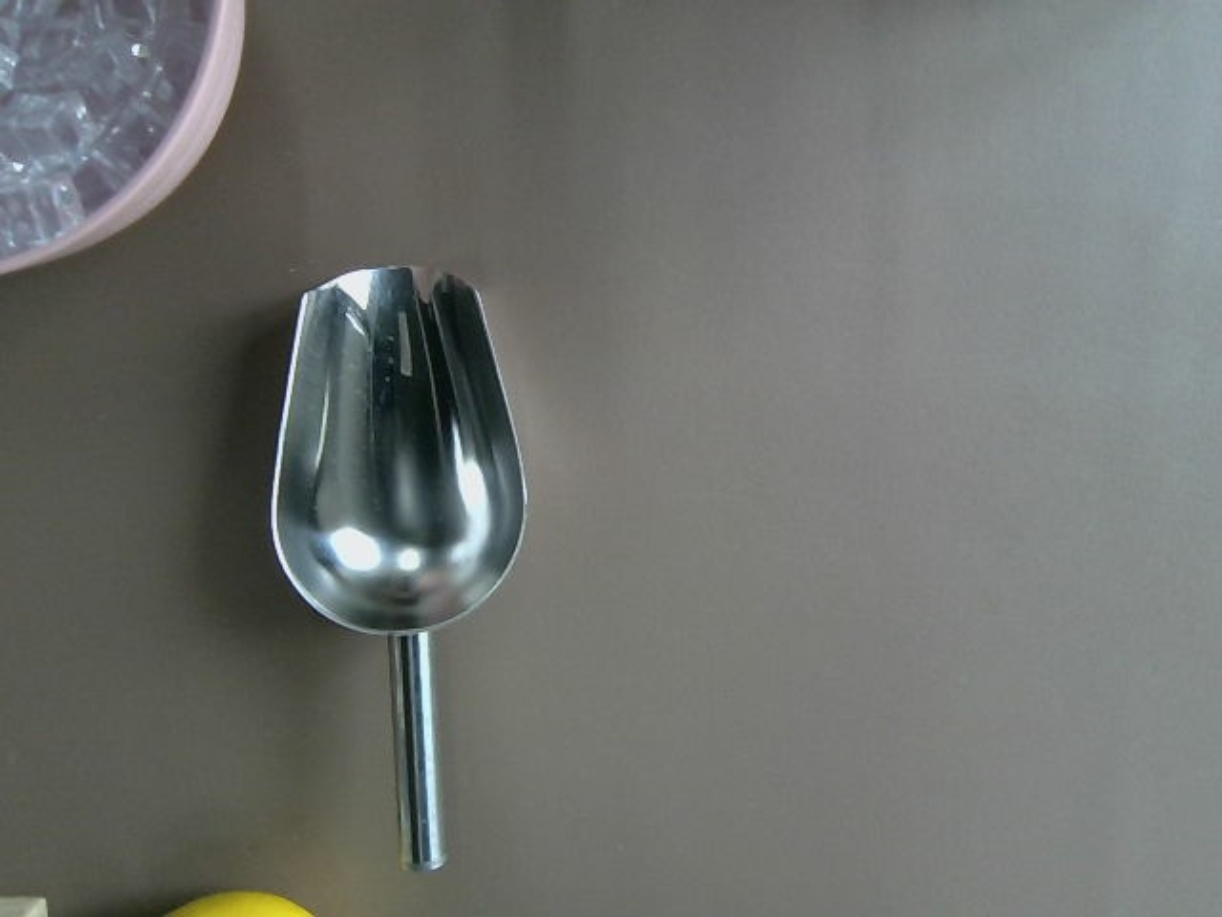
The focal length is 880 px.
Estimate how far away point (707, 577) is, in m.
0.402
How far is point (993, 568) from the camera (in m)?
0.413
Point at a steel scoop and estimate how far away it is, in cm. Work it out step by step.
Position in the image: (401, 488)
Edge pixels: (399, 268), (399, 788)
Size in pixels = 788 − 268 = 520 px
Real size ≈ 20.9 cm
Distance from the camera = focal length × real size / size in pixels = 880 × 20.9 / 520 = 35.4 cm
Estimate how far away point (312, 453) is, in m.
0.353
